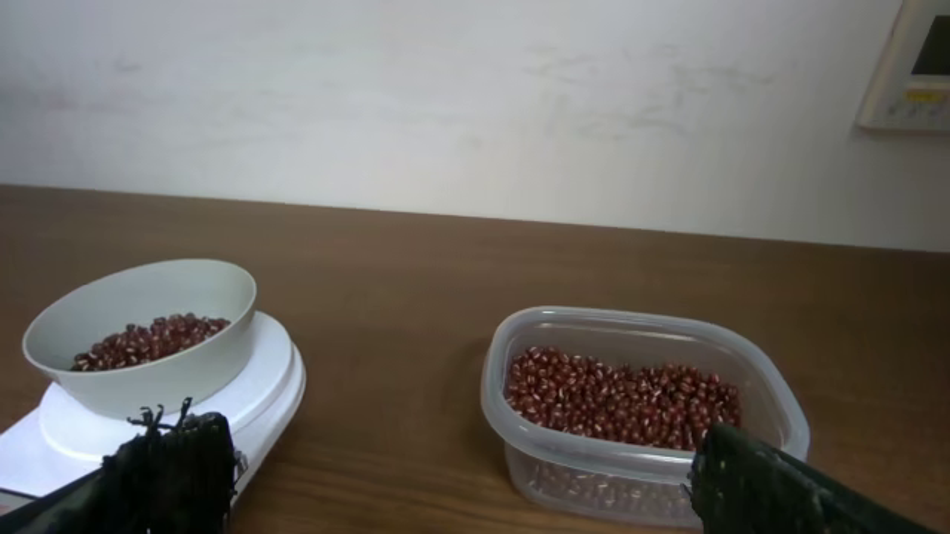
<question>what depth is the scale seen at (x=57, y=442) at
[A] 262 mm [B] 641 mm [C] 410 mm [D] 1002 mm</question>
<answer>A</answer>
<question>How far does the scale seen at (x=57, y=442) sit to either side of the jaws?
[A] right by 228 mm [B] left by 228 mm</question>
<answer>B</answer>
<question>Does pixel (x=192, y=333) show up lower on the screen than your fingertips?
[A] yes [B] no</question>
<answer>B</answer>
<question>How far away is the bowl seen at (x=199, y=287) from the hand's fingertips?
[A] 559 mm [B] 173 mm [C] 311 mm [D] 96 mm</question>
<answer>C</answer>
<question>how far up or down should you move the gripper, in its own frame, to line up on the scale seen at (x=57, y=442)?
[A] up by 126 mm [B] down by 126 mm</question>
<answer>B</answer>
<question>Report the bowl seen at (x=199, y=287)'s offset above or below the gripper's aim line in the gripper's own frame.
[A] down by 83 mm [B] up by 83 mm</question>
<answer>A</answer>
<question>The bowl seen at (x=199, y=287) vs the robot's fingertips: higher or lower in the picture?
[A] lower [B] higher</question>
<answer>B</answer>
